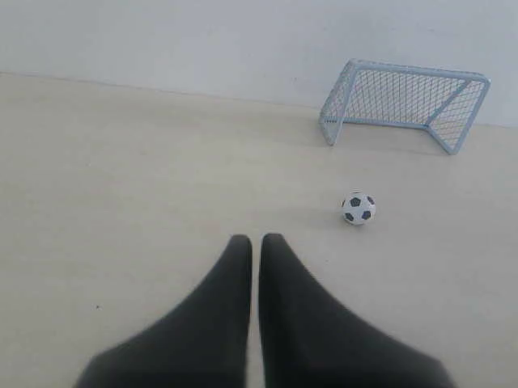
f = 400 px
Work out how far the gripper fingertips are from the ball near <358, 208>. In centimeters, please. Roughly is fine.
32 cm
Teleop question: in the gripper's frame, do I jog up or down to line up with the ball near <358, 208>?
down
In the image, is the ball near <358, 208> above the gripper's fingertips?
yes
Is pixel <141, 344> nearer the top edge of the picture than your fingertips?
no
